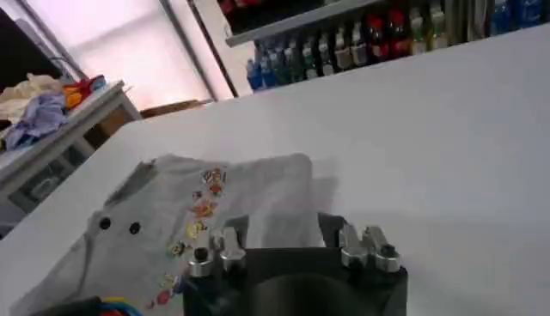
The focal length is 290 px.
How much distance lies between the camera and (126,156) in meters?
0.53

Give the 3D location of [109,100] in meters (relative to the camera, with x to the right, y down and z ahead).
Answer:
(-0.661, -0.244, 1.104)

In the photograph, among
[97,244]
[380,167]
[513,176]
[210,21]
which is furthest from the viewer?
[210,21]

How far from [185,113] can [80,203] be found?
0.25 metres

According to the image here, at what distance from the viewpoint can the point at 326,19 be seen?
4.294 feet

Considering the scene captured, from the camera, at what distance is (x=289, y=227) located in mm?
260

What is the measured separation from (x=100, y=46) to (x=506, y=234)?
110.28 inches

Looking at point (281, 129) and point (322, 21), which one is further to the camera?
point (322, 21)

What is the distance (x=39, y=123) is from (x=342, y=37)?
116.3 centimetres

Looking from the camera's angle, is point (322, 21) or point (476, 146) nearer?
point (476, 146)

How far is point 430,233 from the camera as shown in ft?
0.70

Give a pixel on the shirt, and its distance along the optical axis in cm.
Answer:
(216, 210), 31.0 cm

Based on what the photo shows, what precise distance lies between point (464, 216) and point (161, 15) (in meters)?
2.28

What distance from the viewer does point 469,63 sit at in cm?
35.5

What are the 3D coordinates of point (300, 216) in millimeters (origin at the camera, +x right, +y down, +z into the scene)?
(20, 50, 266)

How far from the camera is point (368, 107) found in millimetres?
365

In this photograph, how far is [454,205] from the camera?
0.735 ft

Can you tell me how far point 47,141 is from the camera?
890 mm
